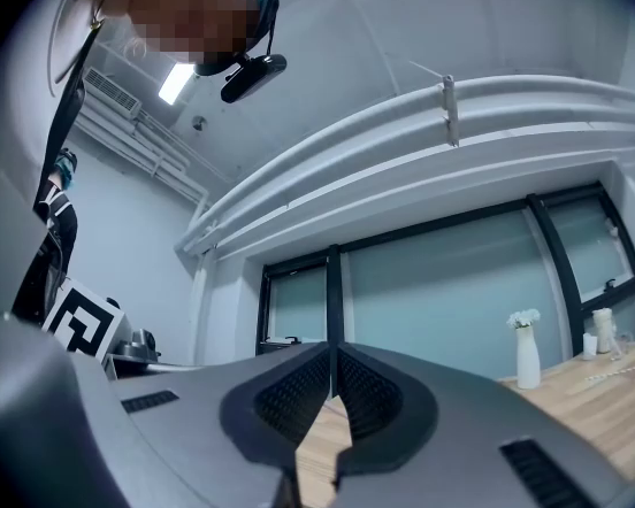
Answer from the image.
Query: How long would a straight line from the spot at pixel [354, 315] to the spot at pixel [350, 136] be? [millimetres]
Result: The distance is about 1187 mm.
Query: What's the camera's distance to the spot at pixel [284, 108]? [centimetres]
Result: That's 165.1 cm.
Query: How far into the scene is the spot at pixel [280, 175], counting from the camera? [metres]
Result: Roughly 1.058 m.
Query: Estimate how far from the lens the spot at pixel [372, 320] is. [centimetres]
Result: It's roughly 115.6 cm from the lens.
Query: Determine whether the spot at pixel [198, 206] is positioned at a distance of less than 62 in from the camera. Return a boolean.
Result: False
